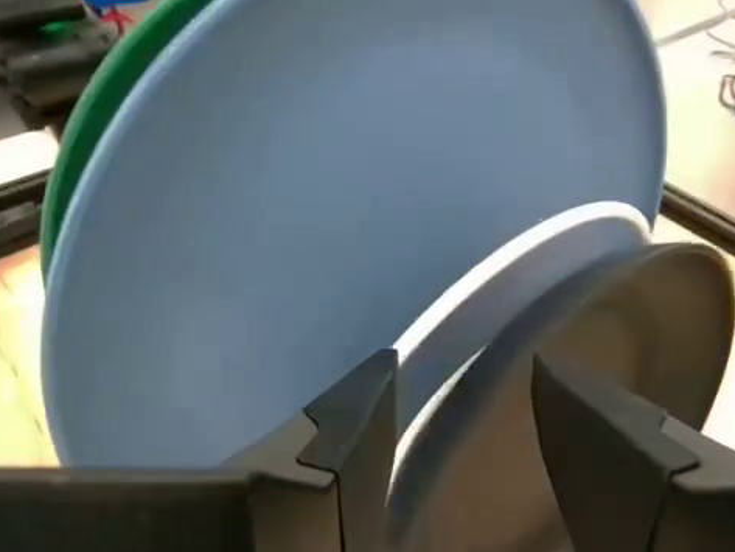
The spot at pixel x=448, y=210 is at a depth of 15.7 centimeters.
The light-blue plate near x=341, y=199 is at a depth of 14.1 centimeters.
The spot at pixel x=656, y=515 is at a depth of 5.7 centimeters.
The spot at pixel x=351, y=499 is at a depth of 6.2 centimeters.
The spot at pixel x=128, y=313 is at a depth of 12.6 centimeters.
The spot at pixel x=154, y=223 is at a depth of 12.0 centimeters.
